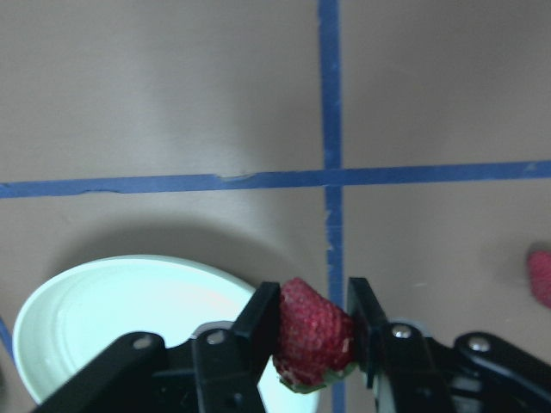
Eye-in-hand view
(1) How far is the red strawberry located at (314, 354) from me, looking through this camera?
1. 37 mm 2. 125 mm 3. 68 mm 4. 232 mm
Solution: 2
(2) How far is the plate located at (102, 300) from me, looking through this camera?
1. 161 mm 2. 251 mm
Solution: 2
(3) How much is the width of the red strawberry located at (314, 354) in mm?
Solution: 23 mm
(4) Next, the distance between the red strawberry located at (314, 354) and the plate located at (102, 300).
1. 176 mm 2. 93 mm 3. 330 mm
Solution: 1
